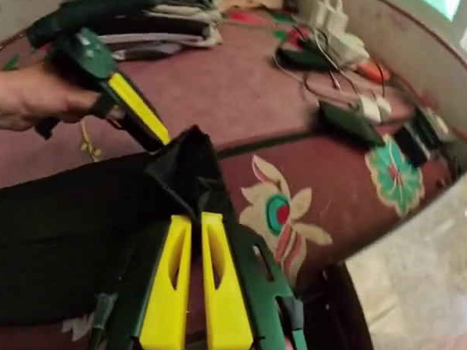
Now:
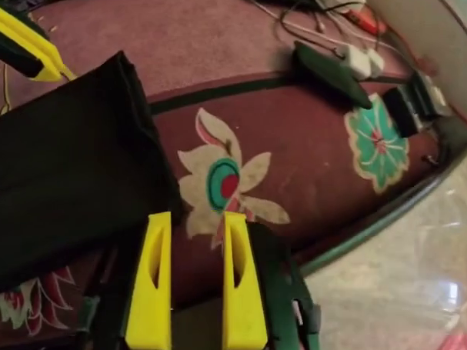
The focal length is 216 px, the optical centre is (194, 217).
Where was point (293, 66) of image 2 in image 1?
[320, 120]
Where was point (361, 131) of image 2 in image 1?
[379, 167]
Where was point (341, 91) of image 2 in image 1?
[359, 135]
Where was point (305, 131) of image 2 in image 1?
[335, 171]
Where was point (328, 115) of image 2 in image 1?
[351, 157]
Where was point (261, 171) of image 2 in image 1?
[306, 203]
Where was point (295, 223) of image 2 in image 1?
[335, 243]
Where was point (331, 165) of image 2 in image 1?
[359, 195]
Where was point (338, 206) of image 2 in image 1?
[369, 229]
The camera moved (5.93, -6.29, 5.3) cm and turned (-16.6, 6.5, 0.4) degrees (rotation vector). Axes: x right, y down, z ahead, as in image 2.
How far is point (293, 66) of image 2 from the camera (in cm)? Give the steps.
Match in image 1: (320, 120)
Lens distortion: too large to triangulate
Depth by eye ≈ 31.3 cm
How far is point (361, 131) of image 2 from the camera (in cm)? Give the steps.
Match in image 1: (379, 167)
Lens distortion: too large to triangulate
Depth by eye ≈ 32.0 cm
